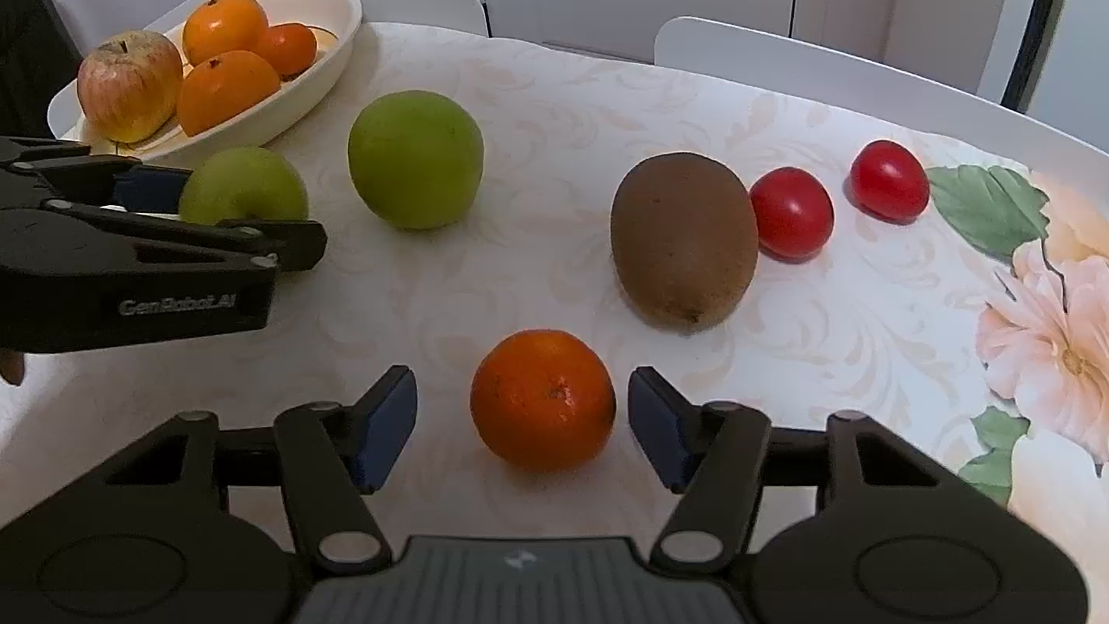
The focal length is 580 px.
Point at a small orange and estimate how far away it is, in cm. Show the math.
Pixel: (543, 393)
Endpoints: (470, 400), (614, 400)
Size in pixels = 614 - 470 = 144 px
Actual size ~ 3.8 cm
Distance from the camera = focal length * actual size / size in pixels = 580 * 3.8 / 144 = 15.3 cm
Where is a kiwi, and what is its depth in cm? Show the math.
Pixel: (682, 214)
Endpoints: (611, 241), (757, 241)
Size in pixels = 757 - 611 = 146 px
Actual size ~ 4.8 cm
Distance from the camera = focal length * actual size / size in pixels = 580 * 4.8 / 146 = 19.1 cm
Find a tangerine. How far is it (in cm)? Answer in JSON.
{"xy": [227, 23], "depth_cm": 32.0}
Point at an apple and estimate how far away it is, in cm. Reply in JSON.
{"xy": [131, 76], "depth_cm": 27.1}
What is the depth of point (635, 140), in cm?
25.4
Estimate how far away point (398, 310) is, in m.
0.205
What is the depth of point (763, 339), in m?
0.177
